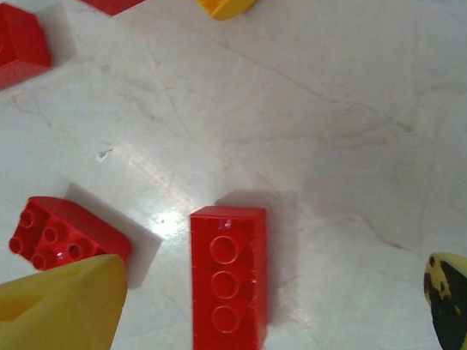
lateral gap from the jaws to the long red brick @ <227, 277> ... 2.0 cm to the left
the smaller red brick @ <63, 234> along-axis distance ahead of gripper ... 6.5 cm
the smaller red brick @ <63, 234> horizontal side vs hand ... Left
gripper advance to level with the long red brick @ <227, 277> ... 4.1 cm
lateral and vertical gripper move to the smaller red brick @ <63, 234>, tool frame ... 10.7 cm to the left; 4.4 cm down
